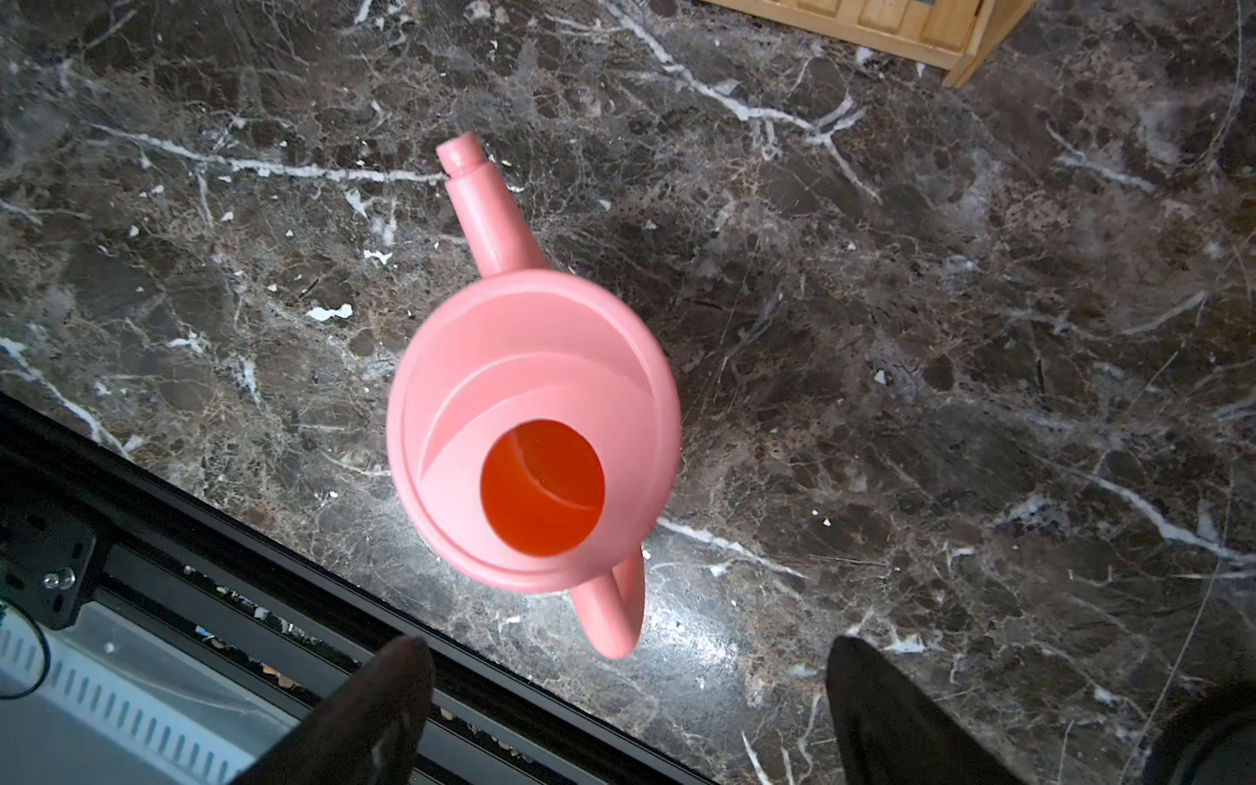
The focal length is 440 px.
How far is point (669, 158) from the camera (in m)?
0.25
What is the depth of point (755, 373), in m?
0.24
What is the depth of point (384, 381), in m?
0.27
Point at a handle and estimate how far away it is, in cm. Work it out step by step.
Position in the image: (499, 235)
Edge pixels: (461, 225), (512, 197)
Span in pixels = sqrt((512 - 461)^2 + (225 - 197)^2) = 58 px
Actual span ≈ 2.1 cm
Depth = focal length * actual span / span in pixels = 440 * 2.1 / 58 = 15.9 cm
